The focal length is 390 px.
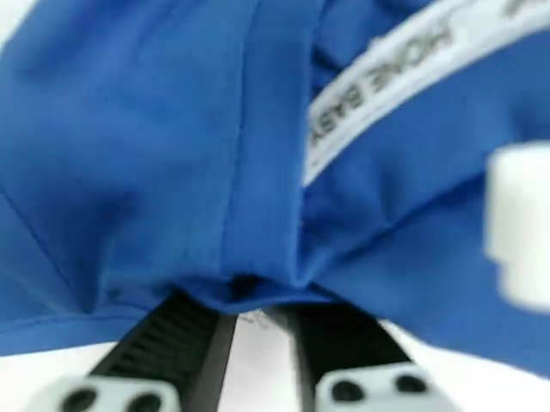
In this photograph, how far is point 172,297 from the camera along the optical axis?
0.343ft

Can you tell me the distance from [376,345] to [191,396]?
4.1cm

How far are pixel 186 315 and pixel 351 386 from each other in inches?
1.76

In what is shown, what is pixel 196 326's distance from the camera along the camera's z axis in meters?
0.095

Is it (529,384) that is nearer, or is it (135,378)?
(135,378)

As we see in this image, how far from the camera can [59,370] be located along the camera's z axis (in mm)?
153

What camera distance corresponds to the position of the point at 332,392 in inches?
2.88

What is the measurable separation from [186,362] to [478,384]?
132 mm

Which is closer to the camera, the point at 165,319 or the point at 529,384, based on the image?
the point at 165,319

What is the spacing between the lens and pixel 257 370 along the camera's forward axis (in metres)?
0.153

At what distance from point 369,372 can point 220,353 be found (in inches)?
1.60

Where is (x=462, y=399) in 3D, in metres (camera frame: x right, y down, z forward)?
(0.078, 0.081, 0.162)

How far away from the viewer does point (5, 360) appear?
0.151m

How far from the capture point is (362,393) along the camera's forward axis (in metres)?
0.073

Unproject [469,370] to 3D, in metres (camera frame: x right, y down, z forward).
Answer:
(0.077, 0.065, 0.155)

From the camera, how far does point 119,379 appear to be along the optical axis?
0.076 metres

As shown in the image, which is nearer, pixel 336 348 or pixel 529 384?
pixel 336 348

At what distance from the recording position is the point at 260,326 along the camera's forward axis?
14.3 cm

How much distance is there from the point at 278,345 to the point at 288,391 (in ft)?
0.085

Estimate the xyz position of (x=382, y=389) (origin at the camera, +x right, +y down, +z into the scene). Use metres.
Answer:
(0.020, 0.034, 0.072)

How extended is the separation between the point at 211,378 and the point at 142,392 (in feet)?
0.078
